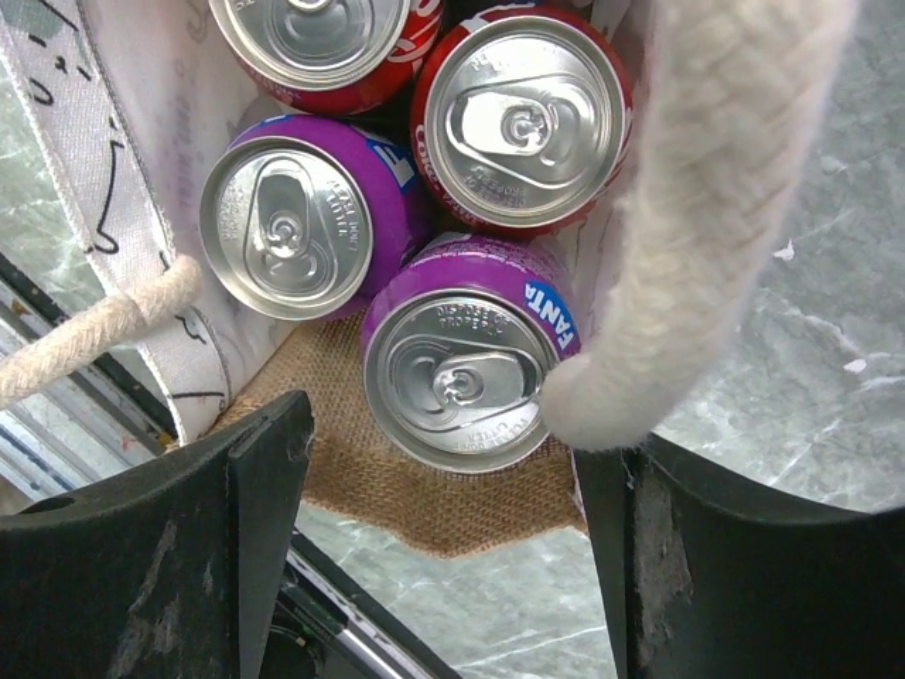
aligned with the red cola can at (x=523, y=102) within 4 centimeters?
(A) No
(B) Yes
A
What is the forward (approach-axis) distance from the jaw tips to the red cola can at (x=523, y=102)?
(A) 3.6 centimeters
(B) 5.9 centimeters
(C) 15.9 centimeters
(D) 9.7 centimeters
B
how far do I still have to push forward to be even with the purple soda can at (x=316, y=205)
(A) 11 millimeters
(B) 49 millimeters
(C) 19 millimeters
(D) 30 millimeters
B
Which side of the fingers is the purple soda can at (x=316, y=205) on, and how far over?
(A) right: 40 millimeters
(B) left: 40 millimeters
B
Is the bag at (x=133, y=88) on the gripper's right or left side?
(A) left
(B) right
A
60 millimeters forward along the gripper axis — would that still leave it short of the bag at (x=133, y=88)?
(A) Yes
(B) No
A
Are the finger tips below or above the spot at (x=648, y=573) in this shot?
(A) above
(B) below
A
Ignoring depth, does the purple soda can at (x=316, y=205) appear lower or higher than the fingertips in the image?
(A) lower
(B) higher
B
